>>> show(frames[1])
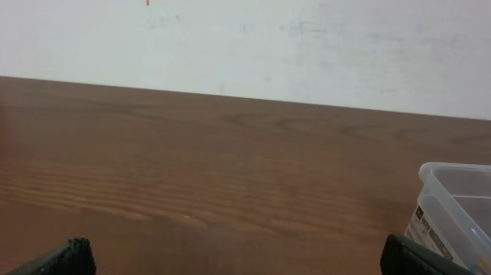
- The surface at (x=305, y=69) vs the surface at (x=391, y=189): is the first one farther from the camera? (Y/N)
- Y
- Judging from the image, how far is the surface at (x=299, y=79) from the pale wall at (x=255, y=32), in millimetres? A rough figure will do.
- about 123 mm
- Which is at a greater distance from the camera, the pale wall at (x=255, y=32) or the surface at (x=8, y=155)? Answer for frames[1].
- the pale wall at (x=255, y=32)
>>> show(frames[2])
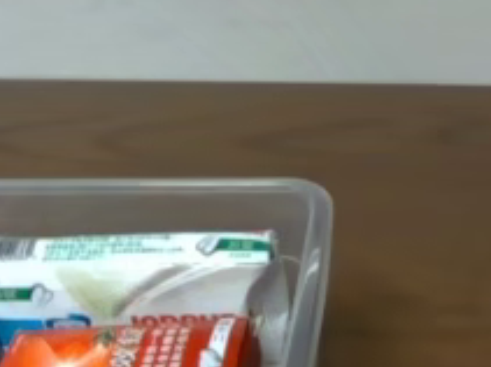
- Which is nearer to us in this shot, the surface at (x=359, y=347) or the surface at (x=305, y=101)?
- the surface at (x=359, y=347)
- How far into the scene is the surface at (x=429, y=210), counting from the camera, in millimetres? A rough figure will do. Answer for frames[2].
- about 442 mm
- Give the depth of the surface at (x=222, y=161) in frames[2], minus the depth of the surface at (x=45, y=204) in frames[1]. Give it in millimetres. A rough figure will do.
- 203 mm
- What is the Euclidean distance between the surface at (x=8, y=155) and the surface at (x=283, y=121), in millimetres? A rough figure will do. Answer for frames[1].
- about 422 mm
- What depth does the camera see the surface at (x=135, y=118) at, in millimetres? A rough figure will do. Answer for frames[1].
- about 505 mm
